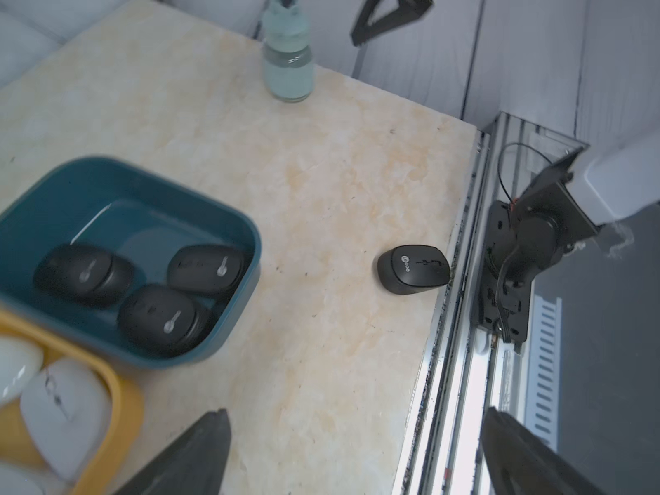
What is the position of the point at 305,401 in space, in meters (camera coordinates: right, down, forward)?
(-0.025, 0.153, 0.288)

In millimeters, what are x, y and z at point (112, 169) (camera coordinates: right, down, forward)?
(-241, -80, 328)

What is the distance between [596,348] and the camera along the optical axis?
332 millimetres

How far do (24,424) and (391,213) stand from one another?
1.441 ft

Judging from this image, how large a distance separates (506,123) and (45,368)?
710mm

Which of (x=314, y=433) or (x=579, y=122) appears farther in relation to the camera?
(x=579, y=122)

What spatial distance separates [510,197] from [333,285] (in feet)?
1.03

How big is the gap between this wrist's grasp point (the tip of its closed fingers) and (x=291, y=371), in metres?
0.22

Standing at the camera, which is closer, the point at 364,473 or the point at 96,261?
the point at 364,473

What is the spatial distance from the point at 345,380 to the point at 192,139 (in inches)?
15.07

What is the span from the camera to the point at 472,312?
0.34 m

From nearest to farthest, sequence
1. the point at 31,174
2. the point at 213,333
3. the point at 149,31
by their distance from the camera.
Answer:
the point at 213,333 → the point at 31,174 → the point at 149,31

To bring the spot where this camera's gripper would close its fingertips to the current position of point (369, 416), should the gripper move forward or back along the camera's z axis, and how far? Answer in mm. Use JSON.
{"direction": "forward", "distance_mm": 194}

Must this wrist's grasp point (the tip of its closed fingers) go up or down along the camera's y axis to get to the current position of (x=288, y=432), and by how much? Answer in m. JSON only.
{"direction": "down", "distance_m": 0.120}

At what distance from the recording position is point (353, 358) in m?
0.31

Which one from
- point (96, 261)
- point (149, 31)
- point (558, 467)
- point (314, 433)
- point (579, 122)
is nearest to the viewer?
point (558, 467)

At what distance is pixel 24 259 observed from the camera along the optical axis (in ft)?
1.01

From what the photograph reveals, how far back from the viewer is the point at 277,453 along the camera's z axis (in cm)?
26.6

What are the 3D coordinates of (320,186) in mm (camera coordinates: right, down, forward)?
(-12, -82, 412)

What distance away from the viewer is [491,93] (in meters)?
0.51

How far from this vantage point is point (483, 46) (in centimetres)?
47.6

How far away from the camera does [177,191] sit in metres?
0.33

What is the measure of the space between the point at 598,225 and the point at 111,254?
478mm

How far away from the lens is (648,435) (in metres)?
0.29

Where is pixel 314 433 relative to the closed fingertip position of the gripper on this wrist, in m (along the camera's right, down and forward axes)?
(-0.021, 0.123, 0.183)

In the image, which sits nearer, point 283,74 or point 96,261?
point 96,261

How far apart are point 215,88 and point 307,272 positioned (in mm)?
344
